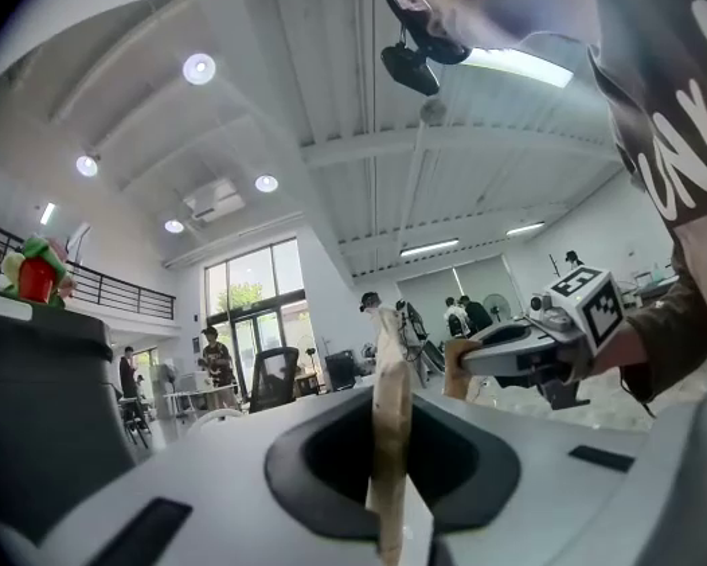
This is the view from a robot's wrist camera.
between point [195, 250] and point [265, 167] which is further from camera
point [195, 250]

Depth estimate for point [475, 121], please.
about 1.51 m

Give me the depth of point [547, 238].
about 3.94 m

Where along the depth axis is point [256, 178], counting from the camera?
about 4.52 m

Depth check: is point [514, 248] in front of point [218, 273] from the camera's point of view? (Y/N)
Y

